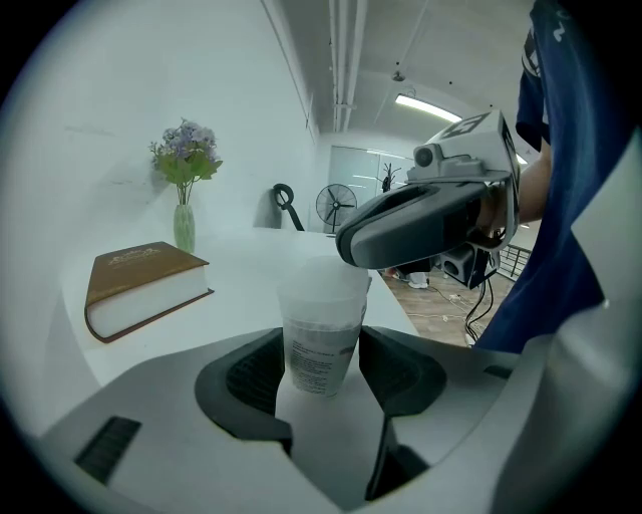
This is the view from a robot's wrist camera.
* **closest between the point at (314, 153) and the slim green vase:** slim green vase
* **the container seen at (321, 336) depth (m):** 0.07
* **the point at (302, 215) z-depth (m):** 2.32
